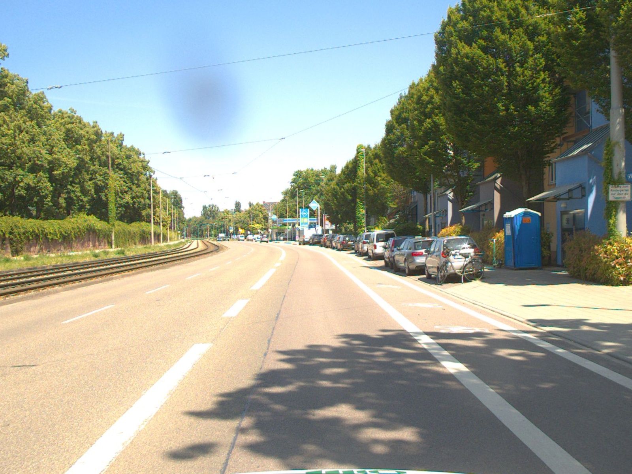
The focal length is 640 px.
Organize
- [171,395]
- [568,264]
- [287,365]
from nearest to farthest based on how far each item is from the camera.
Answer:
[171,395] < [287,365] < [568,264]

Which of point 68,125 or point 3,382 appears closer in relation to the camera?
point 3,382

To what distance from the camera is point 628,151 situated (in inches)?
862

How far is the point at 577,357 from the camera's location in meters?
8.29

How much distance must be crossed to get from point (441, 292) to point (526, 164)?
12.3 m

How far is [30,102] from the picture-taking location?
60773 millimetres

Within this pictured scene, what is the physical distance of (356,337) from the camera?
958 centimetres

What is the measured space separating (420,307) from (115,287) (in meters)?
11.0

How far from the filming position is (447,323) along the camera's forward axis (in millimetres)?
11347

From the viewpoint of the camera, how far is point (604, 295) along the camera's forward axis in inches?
615

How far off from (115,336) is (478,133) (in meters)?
20.7

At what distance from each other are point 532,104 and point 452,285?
9596 mm

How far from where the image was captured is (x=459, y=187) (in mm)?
39627

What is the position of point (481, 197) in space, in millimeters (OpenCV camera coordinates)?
(9293, -2125, 35673)

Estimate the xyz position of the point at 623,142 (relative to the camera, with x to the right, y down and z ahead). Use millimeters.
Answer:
(10626, -3105, 21914)

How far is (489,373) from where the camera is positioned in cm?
724

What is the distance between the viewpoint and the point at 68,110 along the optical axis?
236 feet

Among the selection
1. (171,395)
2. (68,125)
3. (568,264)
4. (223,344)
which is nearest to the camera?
(171,395)

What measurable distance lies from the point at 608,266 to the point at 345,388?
44.6 feet

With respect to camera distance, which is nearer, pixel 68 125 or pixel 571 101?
pixel 571 101

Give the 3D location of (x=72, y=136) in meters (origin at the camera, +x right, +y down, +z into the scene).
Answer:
(-27.15, -10.72, 71.27)

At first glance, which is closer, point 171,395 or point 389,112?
point 171,395

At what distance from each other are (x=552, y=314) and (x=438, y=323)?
289 cm
